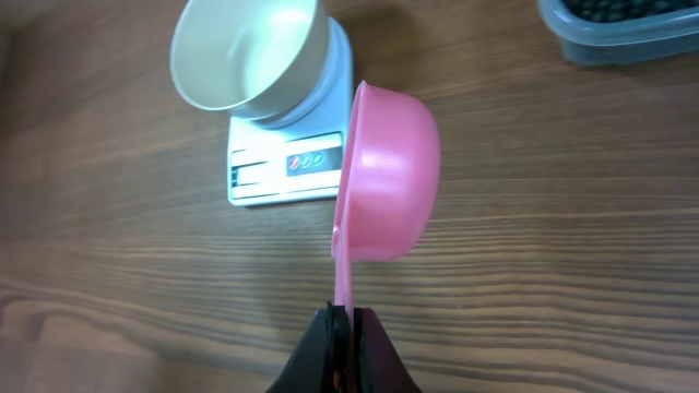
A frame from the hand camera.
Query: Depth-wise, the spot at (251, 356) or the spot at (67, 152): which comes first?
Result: spot at (251, 356)
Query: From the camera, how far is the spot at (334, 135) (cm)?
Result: 35.1
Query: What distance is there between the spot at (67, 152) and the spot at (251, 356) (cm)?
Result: 50.6
